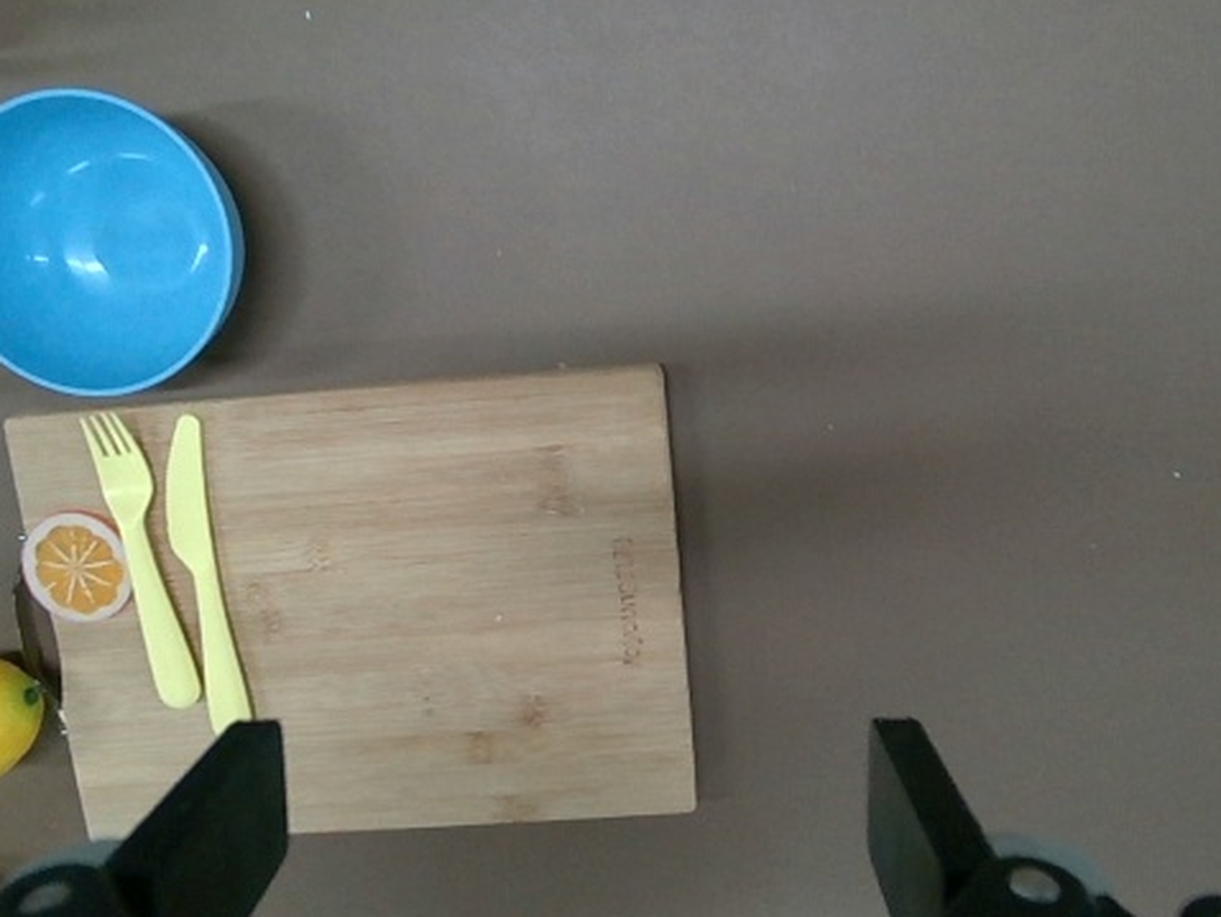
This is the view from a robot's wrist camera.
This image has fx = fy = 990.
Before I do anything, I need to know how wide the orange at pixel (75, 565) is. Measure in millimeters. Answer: 53mm.
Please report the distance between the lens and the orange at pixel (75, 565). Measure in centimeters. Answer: 49.7cm.
